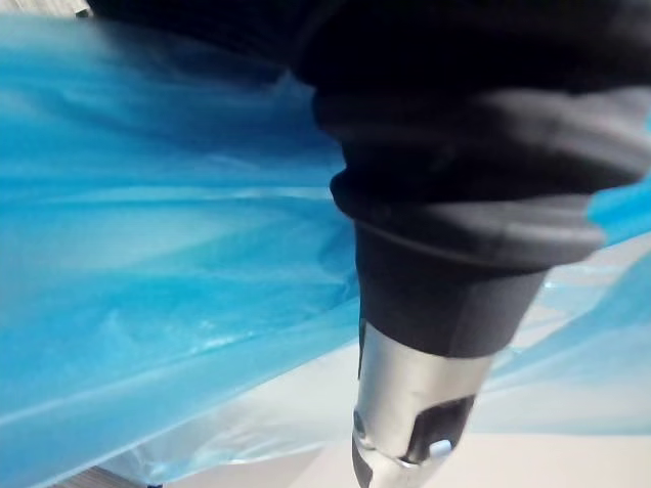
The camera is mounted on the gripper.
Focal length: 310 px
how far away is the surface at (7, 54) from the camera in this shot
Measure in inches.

Its depth is about 5.9 inches.

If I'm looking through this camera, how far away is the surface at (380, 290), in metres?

Somewhere near 0.093 metres.

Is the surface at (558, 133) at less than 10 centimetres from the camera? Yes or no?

yes

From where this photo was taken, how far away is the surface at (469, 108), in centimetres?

I'd say 5.3 centimetres.

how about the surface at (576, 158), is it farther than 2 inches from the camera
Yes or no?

yes

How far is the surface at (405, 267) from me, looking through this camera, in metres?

I'd estimate 0.081 metres.

